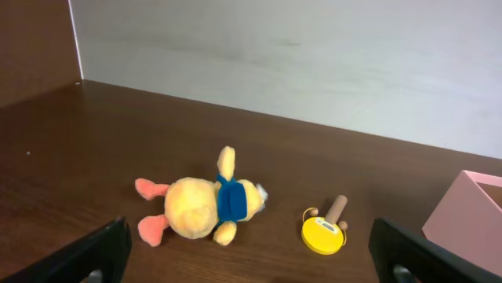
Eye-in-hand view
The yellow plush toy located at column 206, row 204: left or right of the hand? The answer is left.
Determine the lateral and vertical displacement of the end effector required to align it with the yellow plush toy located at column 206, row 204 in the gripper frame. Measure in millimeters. Go 48 mm to the left and 107 mm down.
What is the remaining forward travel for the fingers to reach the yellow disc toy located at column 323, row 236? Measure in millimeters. 158 mm.
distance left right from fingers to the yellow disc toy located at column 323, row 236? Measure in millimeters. That's 88 mm to the right.
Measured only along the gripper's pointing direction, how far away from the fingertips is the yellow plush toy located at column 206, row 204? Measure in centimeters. Looks like 14.3 cm.
